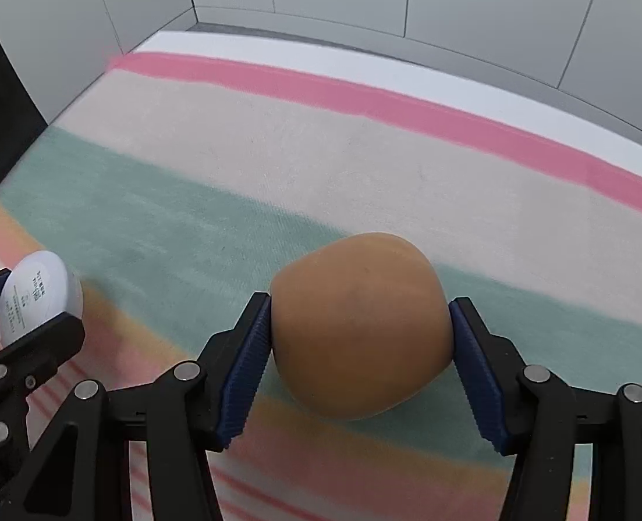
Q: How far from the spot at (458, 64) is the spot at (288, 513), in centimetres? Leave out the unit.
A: 107
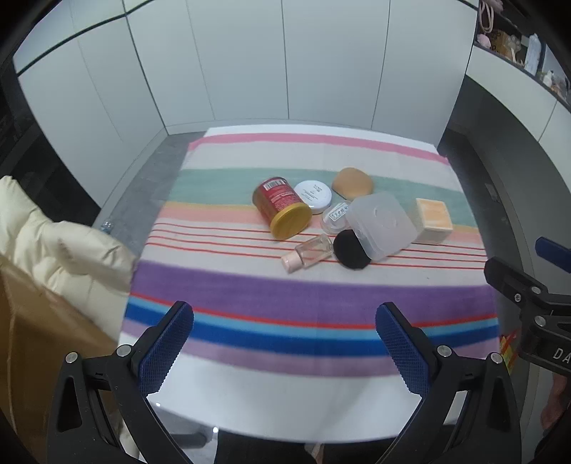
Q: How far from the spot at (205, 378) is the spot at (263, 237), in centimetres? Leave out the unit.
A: 20
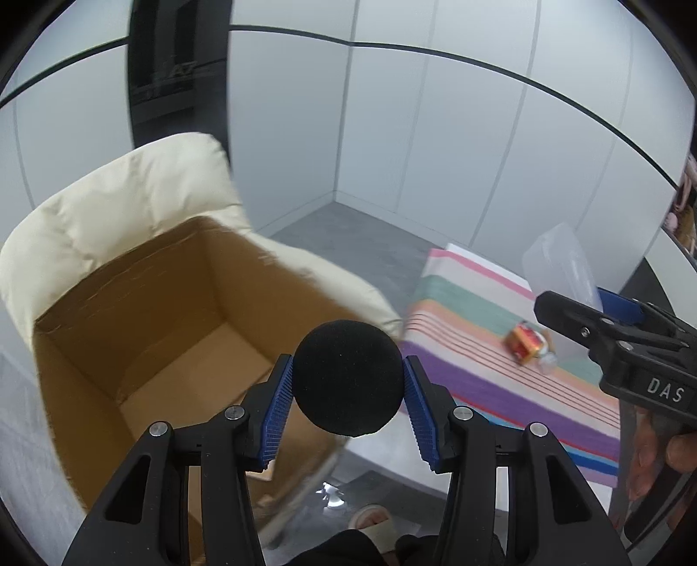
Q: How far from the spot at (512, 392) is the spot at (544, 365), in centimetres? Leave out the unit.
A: 10
